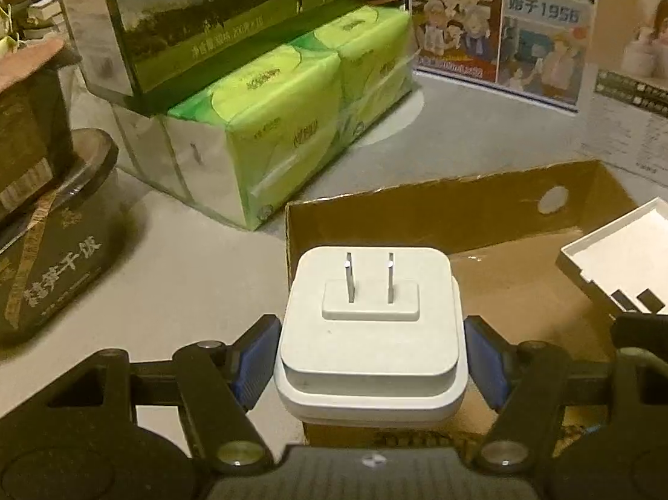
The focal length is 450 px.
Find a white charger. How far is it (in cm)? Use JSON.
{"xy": [373, 339], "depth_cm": 12.4}
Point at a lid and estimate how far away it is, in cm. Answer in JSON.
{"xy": [94, 148], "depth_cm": 29.1}
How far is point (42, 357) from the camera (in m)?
0.247
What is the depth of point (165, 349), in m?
0.258
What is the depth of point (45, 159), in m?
0.244
